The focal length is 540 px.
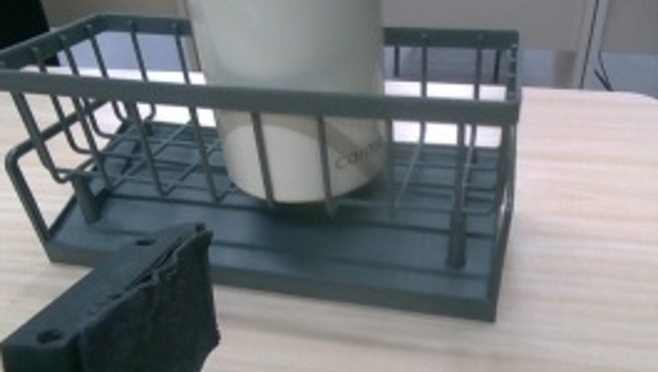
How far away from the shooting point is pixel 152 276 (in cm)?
7.9

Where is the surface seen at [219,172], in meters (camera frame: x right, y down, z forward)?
(-0.060, -0.007, 0.313)

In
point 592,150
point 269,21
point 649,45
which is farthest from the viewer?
point 649,45

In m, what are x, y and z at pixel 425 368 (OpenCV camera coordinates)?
(0.041, 0.077, 0.222)

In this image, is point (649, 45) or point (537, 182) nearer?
point (537, 182)

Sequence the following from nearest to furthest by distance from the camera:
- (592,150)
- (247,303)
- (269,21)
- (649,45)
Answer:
(269,21), (247,303), (592,150), (649,45)

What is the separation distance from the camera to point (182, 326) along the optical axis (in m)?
0.09

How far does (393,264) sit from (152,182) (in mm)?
139

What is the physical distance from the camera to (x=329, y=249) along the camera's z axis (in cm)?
26.1

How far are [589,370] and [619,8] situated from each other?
151.5cm

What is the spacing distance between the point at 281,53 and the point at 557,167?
223 mm

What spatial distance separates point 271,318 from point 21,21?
142.5 cm

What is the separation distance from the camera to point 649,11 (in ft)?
4.61

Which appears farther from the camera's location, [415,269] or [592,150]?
[592,150]

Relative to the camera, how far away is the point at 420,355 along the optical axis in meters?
0.23

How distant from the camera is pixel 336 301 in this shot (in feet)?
0.85

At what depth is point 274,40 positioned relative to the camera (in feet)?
0.68

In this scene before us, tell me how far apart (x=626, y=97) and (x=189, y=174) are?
36.3 cm

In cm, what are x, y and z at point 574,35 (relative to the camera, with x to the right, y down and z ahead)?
(70.6, -43.3, 148.9)

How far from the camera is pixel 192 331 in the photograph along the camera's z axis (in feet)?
0.29

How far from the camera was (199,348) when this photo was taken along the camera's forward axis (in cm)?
9.2

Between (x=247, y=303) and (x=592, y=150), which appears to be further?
(x=592, y=150)
